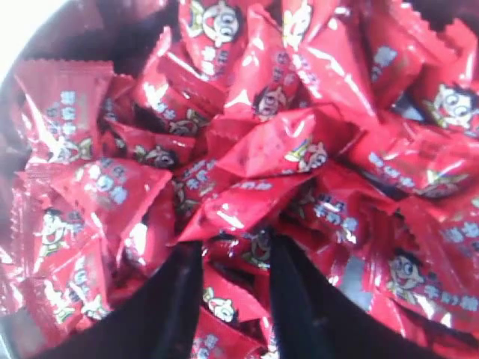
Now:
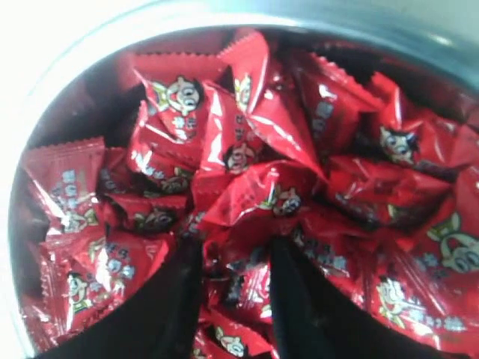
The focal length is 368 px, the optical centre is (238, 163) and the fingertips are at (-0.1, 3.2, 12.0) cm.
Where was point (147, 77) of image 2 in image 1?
out of view
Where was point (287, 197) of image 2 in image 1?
[315, 151]
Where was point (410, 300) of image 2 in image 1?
[427, 275]
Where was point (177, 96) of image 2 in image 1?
[214, 22]
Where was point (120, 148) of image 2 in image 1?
[130, 77]
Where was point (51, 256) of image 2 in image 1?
[27, 188]
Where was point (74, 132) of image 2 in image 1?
[80, 51]
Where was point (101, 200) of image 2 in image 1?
[100, 130]
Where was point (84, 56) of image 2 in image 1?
out of view
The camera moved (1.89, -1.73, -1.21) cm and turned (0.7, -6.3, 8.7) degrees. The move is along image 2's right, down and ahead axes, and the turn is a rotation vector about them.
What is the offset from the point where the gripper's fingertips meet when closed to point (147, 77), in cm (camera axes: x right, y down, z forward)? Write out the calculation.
Match in image 1: out of view, so can't triangulate
Depth by eye: about 11.7 cm
Right of the camera = (x - centre x) * depth / focal length = (147 - 238) * 11.7 / 368 = -2.9 cm
Down from the camera = (y - centre y) * depth / focal length = (77 - 163) * 11.7 / 368 = -2.7 cm
From the fingertips = (right, down, depth) - fingertips = (-2.9, -2.7, 11.7) - (-0.1, 3.2, 12.0) = (-2.8, -5.9, -0.3) cm
Is that point where the fingertips would close? no
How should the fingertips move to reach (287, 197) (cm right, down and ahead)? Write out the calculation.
Match in image 1: (315, 151)
Lens distortion: small
Without the rotation = (315, 151) rotated by (-0.7, 6.3, -8.7) degrees = (356, 140)
Shift in x = 356 - 287 = 69 px
Pixels from centre = 356 - 238 = 118 px
Depth = (focal length * move right - pixels from centre * move ahead) / shift = (368 * 1.89 - 118 * (-1.21)) / 69 = (695.52 - (-142.78)) / 69 = 838.3 / 69 = 12.1 cm
Right of the camera = (x - centre x) * depth / focal length = (287 - 238) * 12.1 / 368 = 1.6 cm
Down from the camera = (y - centre y) * depth / focal length = (197 - 163) * 12.1 / 368 = 1.1 cm
From the fingertips = (right, down, depth) - fingertips = (1.6, 1.1, 12.1) - (-0.1, 3.2, 12.0) = (1.7, -2.1, 0.1) cm
Is that point where the fingertips would close? no
